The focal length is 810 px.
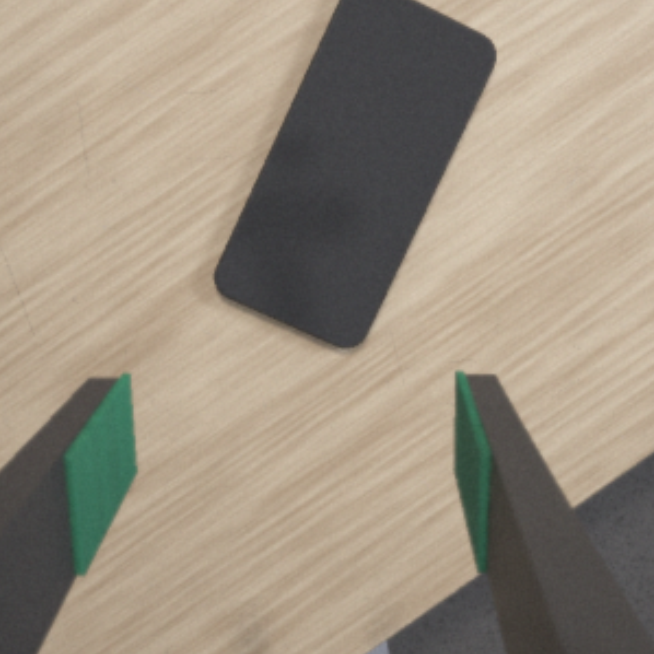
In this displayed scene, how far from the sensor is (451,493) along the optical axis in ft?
1.310

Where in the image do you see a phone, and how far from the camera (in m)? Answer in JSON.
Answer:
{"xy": [355, 165], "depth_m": 0.356}

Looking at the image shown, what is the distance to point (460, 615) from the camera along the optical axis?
1.258 meters

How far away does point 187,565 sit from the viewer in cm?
40.1

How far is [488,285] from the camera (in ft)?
1.241

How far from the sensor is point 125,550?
0.399 meters

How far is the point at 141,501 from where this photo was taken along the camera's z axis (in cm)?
39.4

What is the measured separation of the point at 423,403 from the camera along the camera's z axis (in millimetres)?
389

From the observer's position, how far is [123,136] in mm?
357
